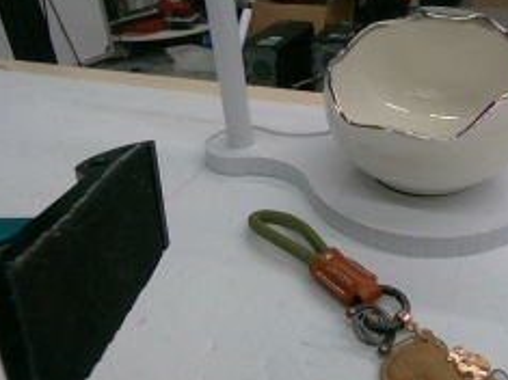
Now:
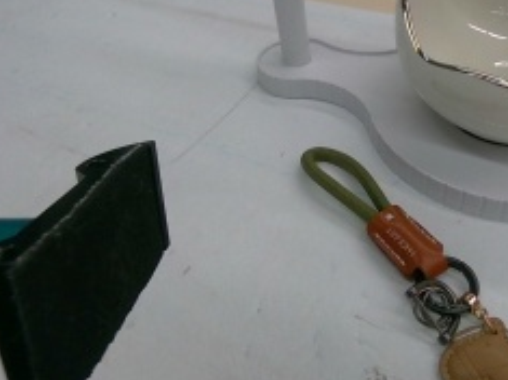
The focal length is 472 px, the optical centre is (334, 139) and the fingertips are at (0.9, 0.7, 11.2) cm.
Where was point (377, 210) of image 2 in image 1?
[317, 253]
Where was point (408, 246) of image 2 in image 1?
[346, 277]
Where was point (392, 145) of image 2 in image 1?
[328, 202]
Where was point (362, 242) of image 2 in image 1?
[305, 283]
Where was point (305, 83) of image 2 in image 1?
[250, 160]
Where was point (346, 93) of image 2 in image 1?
[287, 166]
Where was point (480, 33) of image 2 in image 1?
[396, 110]
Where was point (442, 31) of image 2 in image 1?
[364, 109]
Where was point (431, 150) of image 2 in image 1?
[362, 204]
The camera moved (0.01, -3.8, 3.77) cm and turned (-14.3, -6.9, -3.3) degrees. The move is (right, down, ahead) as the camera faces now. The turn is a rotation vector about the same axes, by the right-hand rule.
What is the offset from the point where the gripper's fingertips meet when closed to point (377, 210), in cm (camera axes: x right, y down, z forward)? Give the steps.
Same point in image 1: (317, 253)
Lens distortion: small
With the camera's turn undone = (317, 253) rotated by (14.3, 6.9, 3.3) degrees = (371, 134)
Parallax in y = 134 - 210 = -76 px
Pixels from centre = 134 - 139 = -5 px
Depth = (focal length × move down - pixels from centre × move ahead) / parallax = (472 × (-3.8) - (-5) × 3.77) / (-76) = (-1793.6 - (-18.85)) / (-76) = -1774.75 / (-76) = 23.4 cm
Right of the camera = (x - centre x) × depth / focal length = (377 - 334) × 23.4 / 472 = 2.1 cm
Down from the camera = (y - centre y) × depth / focal length = (210 - 139) × 23.4 / 472 = 3.5 cm
Offset = (right, down, depth) - fingertips = (2.1, 3.5, 23.4) - (0.9, 0.7, 11.2) = (1.2, 2.8, 12.2) cm
Would the fingertips close on that exact spot? no
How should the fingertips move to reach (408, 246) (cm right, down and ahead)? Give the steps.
Same point in image 1: (346, 277)
Lens distortion: small
With the camera's turn undone = (346, 277) rotated by (14.3, 6.9, 3.3) degrees = (398, 158)
Parallax in y = 158 - 246 = -88 px
Pixels from centre = 158 - 139 = 19 px
Depth = (focal length × move down - pixels from centre × move ahead) / parallax = (472 × (-3.8) - 19 × 3.77) / (-88) = (-1793.6 - 71.63) / (-88) = -1865.23 / (-88) = 21.2 cm
Right of the camera = (x - centre x) × depth / focal length = (408 - 334) × 21.2 / 472 = 3.3 cm
Down from the camera = (y - centre y) × depth / focal length = (246 - 139) × 21.2 / 472 = 4.8 cm
Offset = (right, down, depth) - fingertips = (3.3, 4.8, 21.2) - (0.9, 0.7, 11.2) = (2.4, 4.1, 10.0) cm
Would the fingertips close on that exact spot? no
